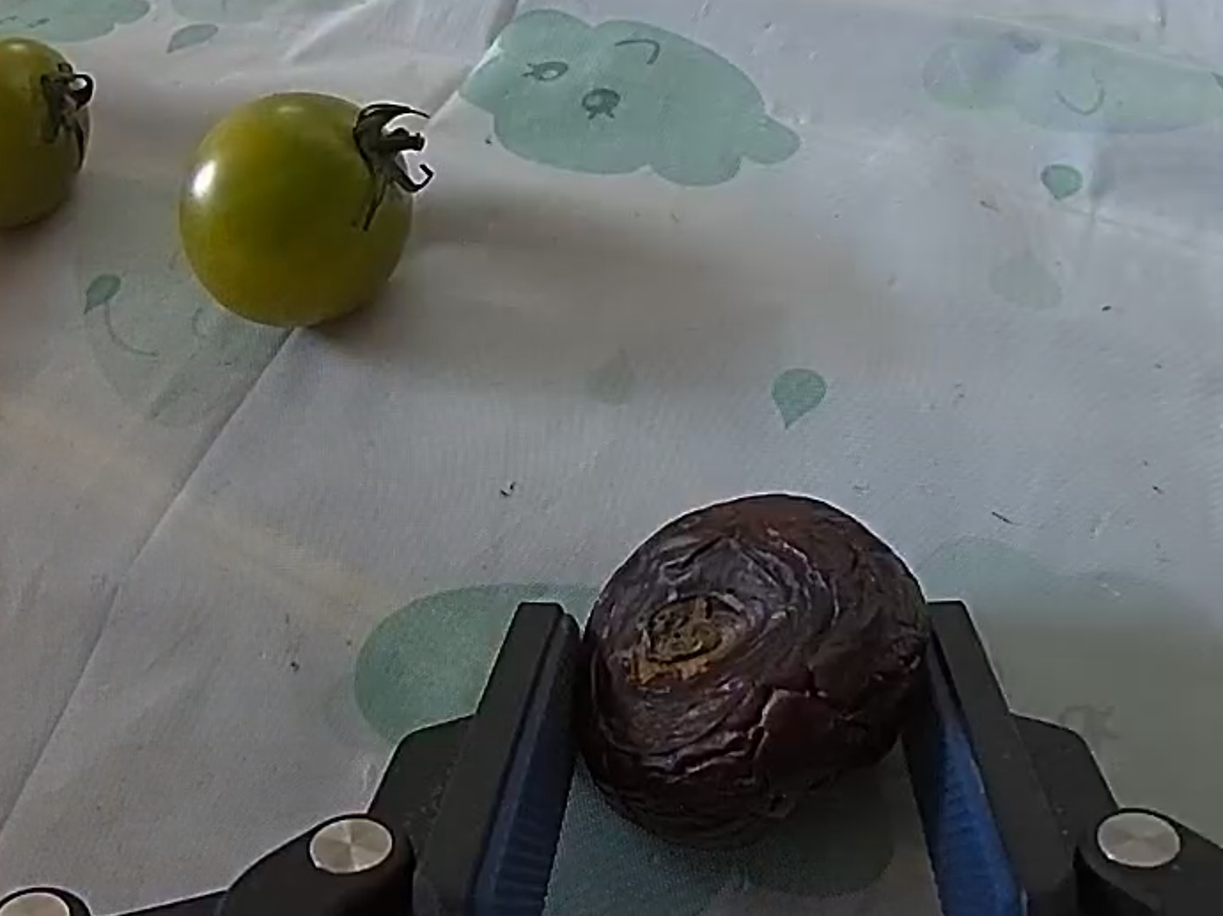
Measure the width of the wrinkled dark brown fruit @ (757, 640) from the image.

About 38 mm, judging by the image.

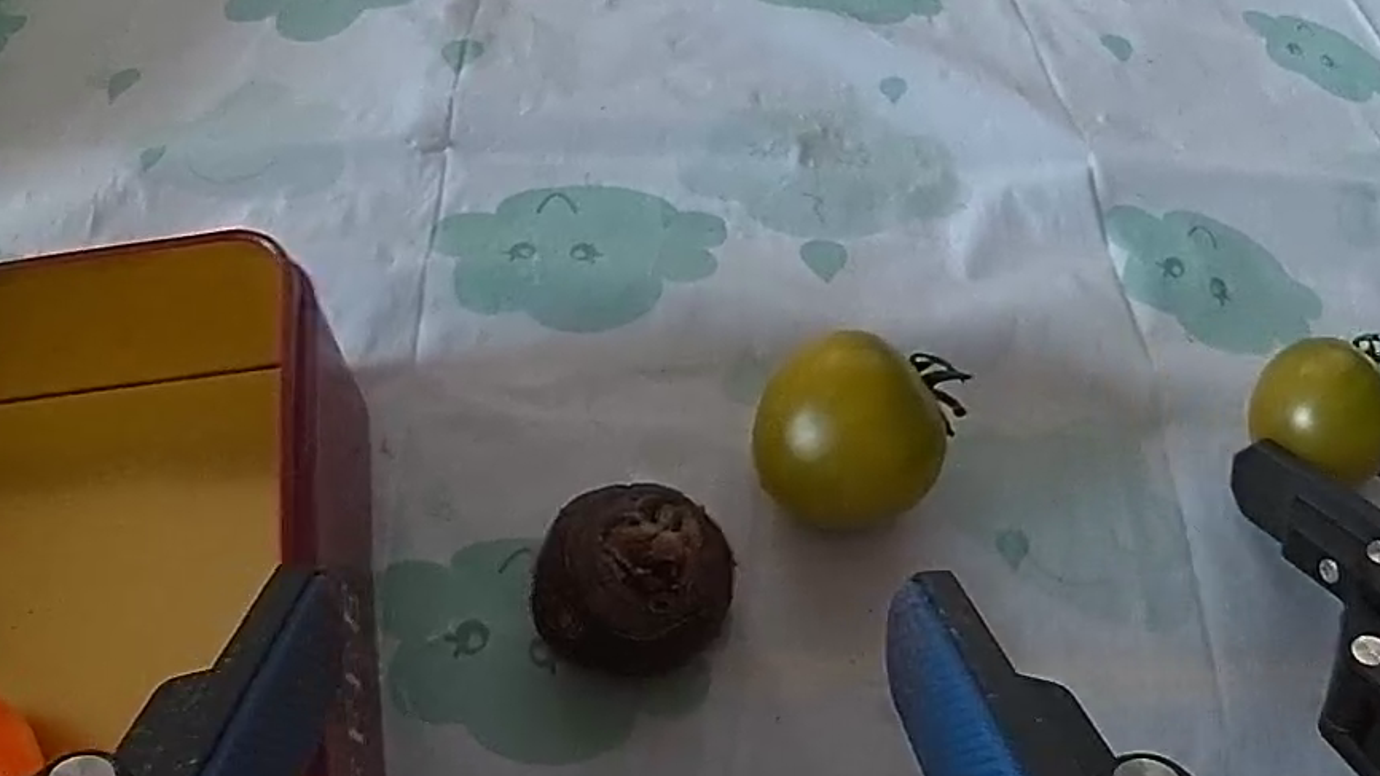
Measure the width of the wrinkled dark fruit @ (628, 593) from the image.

About 35 mm, judging by the image.

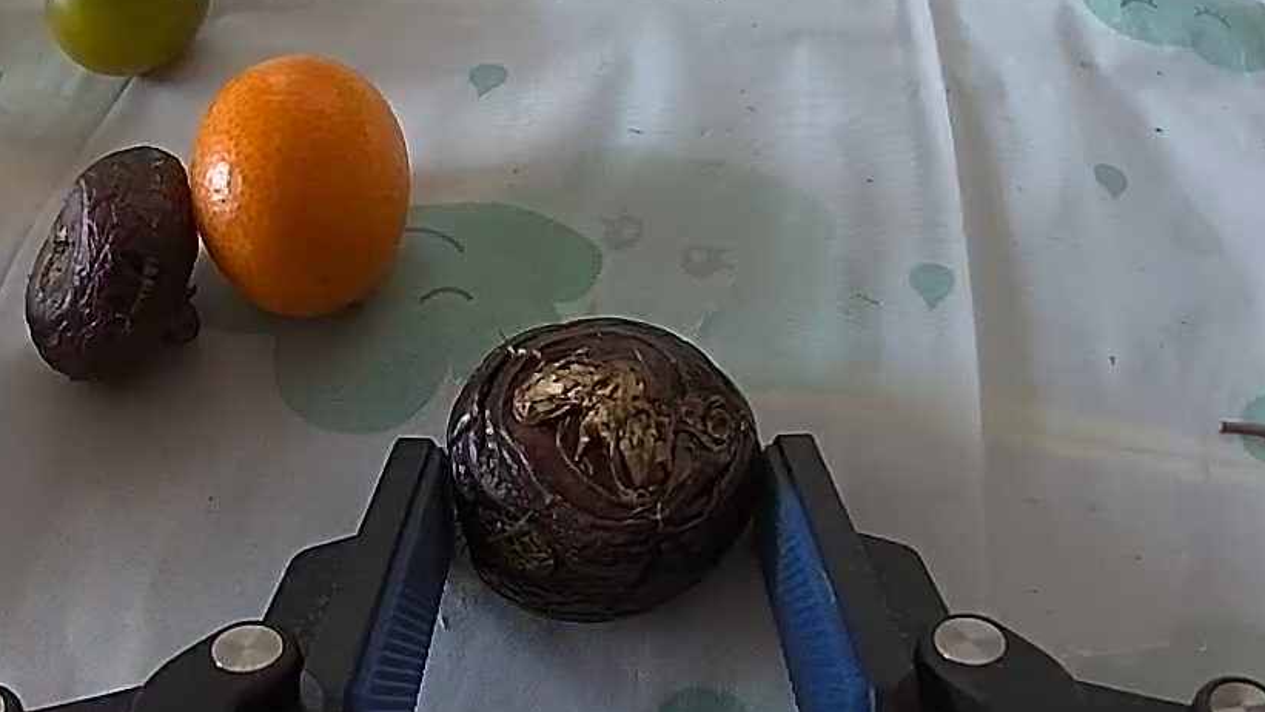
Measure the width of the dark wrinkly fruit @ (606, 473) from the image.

About 37 mm, judging by the image.

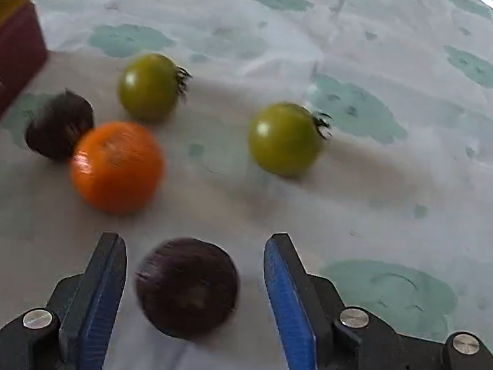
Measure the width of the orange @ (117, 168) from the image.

About 40 mm, judging by the image.

